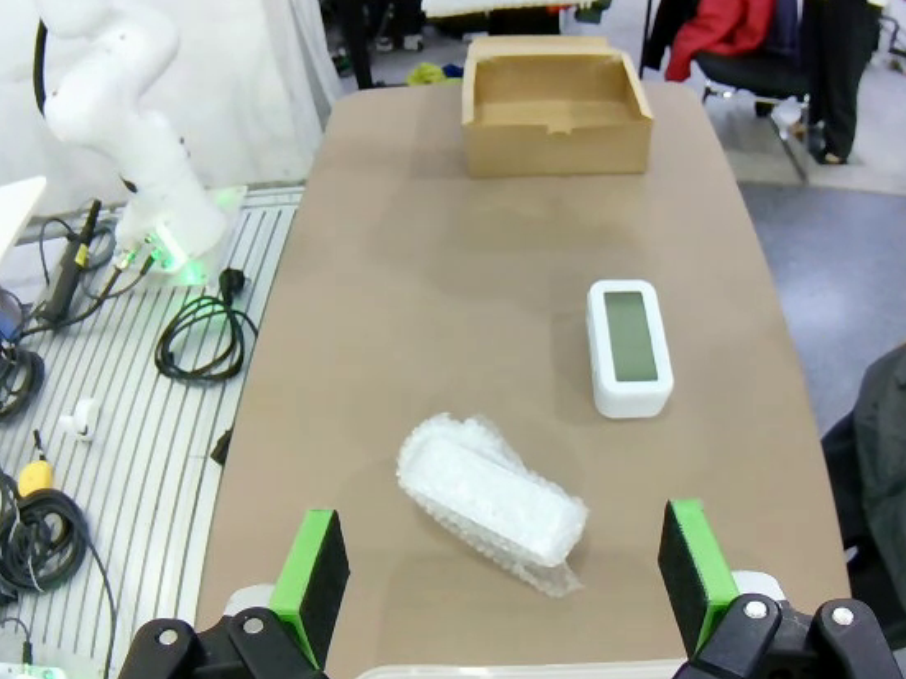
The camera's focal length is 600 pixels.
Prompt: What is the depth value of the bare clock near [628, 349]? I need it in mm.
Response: about 558 mm

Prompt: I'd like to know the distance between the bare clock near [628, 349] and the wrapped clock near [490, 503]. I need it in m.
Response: about 0.210 m

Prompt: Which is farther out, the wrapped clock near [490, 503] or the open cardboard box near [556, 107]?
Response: the open cardboard box

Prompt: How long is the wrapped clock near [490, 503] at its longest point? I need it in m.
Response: about 0.156 m

